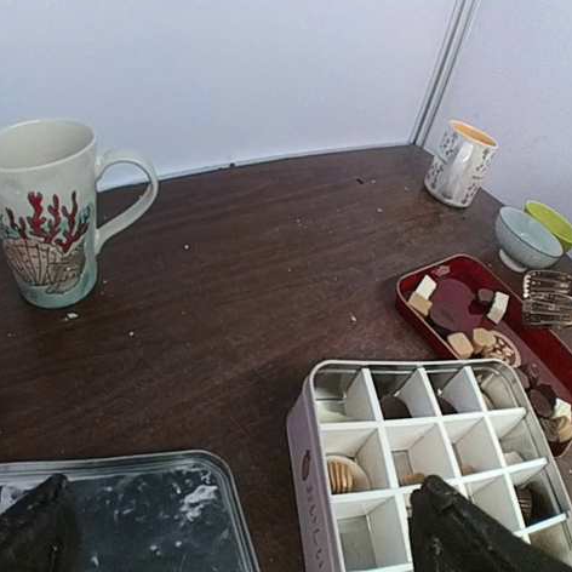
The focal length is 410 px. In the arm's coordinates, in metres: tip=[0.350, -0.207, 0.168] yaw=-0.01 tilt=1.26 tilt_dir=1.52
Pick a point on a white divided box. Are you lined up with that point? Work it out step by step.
White divided box: pixel (487, 447)
Going straight down, the gripper lands: below the image
Gap right in the image ~ 0.186 m
Gap up in the image ~ 0.072 m
Image right, in the arm's axes = (cos(yaw), sin(yaw)) = (cos(-0.01), sin(-0.01)) = (1.000, -0.010)
Image up, in the arm's axes = (-sin(yaw), cos(yaw)) = (0.010, 1.000)
Move = gap right * image right + gap up * image up = 0.186 * (1.000, -0.010) + 0.072 * (0.010, 1.000) = (0.187, 0.070) m
Target = tip + move = (0.350, -0.207) + (0.187, 0.070) = (0.537, -0.137) m
Length of the move = sqrt(0.187**2 + 0.070**2) = 0.200 m
Lined up (within 0.02 m)? 0.200 >= 0.02, so no
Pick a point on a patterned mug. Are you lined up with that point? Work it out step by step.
Patterned mug: pixel (53, 269)
Going straight down, the gripper lands: below the image
Gap right in the image ~ -0.137 m
Gap up in the image ~ 0.195 m
Image right, in the arm's axes = (cos(yaw), sin(yaw)) = (cos(-0.01), sin(-0.01)) = (1.000, -0.010)
Image up, in the arm's axes = (-sin(yaw), cos(yaw)) = (0.010, 1.000)
Move = gap right * image right + gap up * image up = -0.137 * (1.000, -0.010) + 0.195 * (0.010, 1.000) = (-0.135, 0.196) m
Target = tip + move = (0.350, -0.207) + (-0.135, 0.196) = (0.215, -0.011) m
Length of the move = sqrt((-0.135)**2 + 0.196**2) = 0.238 m
Lined up (within 0.02 m)? 0.238 >= 0.02, so no
